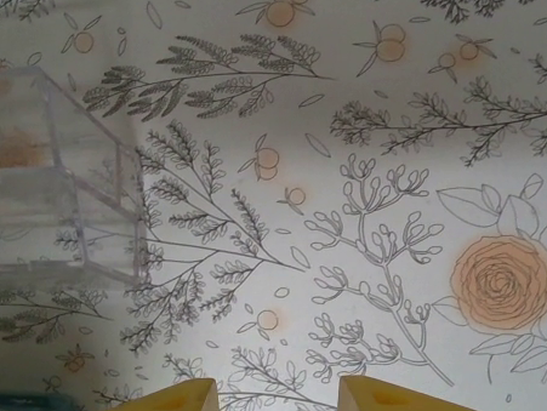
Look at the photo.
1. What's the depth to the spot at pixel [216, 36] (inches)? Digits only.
8.0
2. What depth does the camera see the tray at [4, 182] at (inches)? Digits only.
8.7
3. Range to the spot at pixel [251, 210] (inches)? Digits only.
8.0
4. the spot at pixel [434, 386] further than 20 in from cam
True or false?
false
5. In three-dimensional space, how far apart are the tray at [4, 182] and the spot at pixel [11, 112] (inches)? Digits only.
1.3
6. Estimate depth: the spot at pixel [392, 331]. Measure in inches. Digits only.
7.7
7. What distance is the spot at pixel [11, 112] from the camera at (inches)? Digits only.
8.7
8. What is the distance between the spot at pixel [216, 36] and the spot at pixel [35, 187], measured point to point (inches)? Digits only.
4.3
